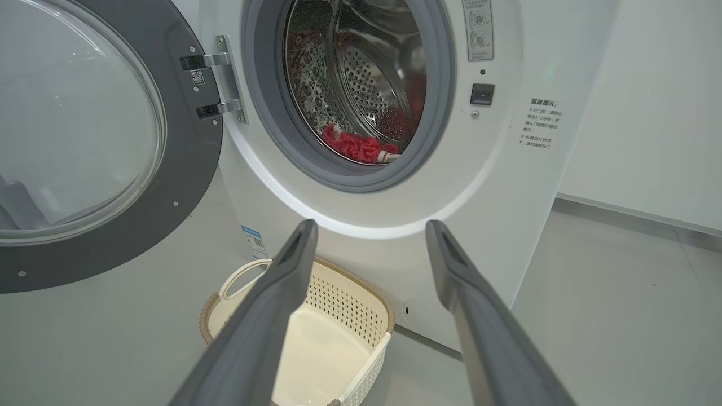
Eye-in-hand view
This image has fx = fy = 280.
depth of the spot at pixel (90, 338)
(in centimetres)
50.8 centimetres
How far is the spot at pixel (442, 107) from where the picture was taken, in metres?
0.292 metres
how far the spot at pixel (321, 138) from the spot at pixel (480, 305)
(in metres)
0.466 metres
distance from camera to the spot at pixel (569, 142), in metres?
0.241 metres
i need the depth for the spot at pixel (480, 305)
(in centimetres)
6.9 centimetres
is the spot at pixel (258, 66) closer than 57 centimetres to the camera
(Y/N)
Y
